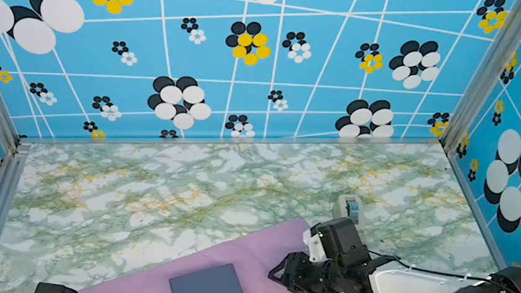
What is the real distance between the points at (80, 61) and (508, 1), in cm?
94.3
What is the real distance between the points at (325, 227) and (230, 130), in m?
0.535
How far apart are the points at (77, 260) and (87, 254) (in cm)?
2.6
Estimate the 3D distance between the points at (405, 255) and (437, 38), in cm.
49.4
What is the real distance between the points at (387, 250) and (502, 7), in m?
0.570
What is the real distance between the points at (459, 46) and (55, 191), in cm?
100.7
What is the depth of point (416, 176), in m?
1.155
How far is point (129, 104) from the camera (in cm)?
118.5
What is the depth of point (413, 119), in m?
1.221
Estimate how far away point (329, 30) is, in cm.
102.8
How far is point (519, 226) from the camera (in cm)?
100.3
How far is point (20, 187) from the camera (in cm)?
113.6
